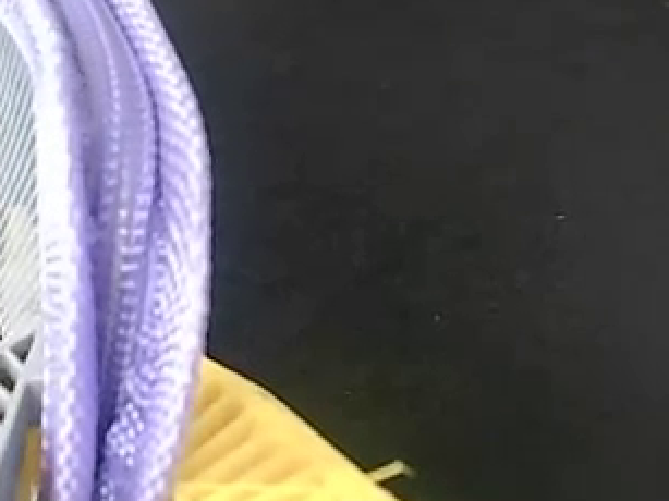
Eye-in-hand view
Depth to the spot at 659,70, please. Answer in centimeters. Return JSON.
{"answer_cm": 38.8}
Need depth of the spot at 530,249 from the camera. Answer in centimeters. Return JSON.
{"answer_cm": 34.2}
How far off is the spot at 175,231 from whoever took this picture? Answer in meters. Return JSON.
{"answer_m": 0.110}
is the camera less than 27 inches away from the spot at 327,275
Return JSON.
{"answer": true}
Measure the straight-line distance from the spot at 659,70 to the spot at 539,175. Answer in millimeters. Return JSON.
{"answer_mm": 69}
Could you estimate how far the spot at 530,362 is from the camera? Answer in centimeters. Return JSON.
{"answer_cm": 31.6}
